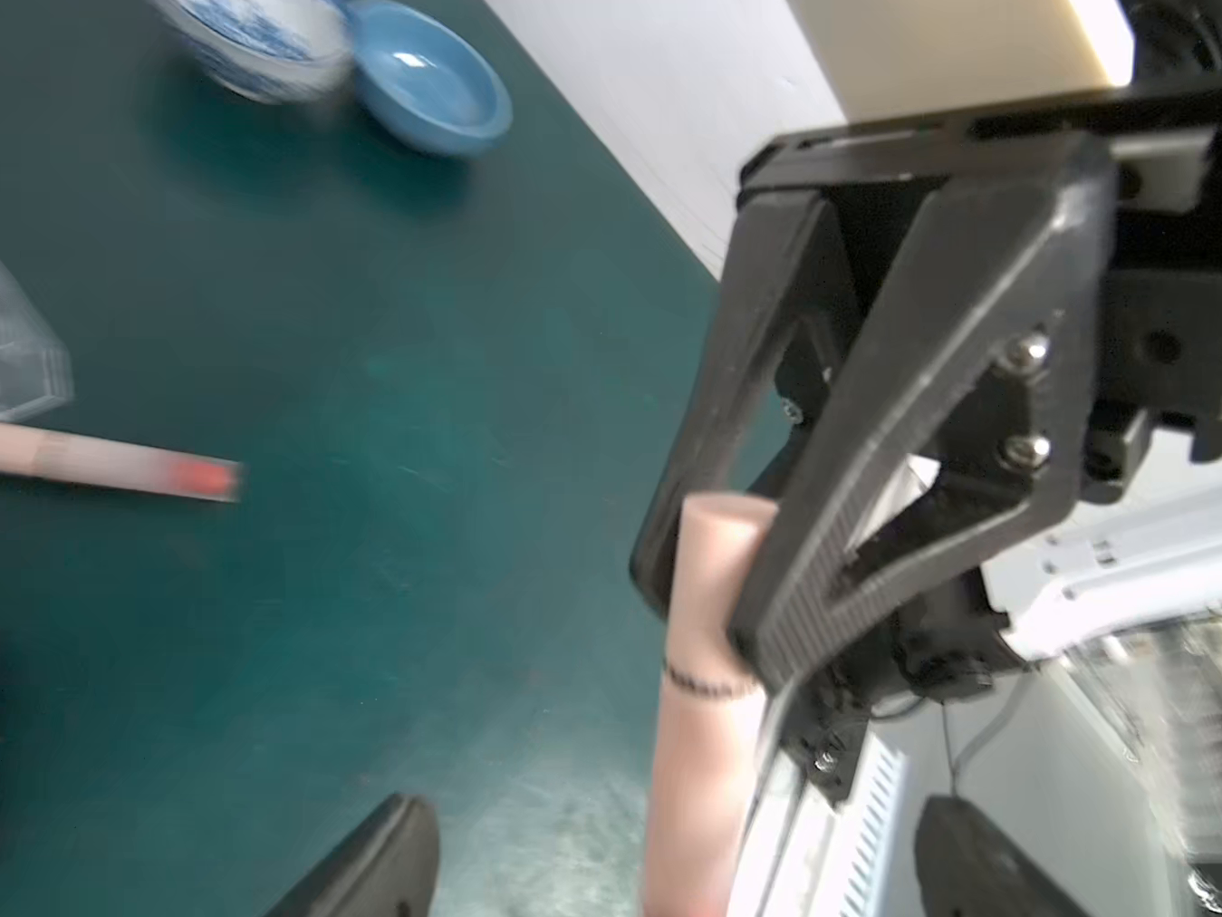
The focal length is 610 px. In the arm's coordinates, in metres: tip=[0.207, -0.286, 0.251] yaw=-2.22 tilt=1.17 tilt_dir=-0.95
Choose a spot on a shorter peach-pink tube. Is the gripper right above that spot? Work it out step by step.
Shorter peach-pink tube: at (715, 698)
Spot straight below the gripper: (350, 899)
Gap right in the image ≈ 0.002 m
Gap up in the image ≈ 0.018 m
Image right, in the arm's axes = (cos(yaw), sin(yaw)) = (cos(-2.22), sin(-2.22)) = (-0.605, -0.797)
Image up, in the arm's axes = (-sin(yaw), cos(yaw)) = (0.797, -0.605)
Move = gap right × image right + gap up × image up = 0.002 × (-0.605, -0.797) + 0.018 × (0.797, -0.605) = (0.013, -0.012) m
Target = tip + move = (0.207, -0.286) + (0.013, -0.012) = (0.220, -0.298) m
Distance to move = √(0.013² + (-0.012)²) = 0.018 m
Lined up (within 0.02 m)? 0.018 < 0.02, so yes
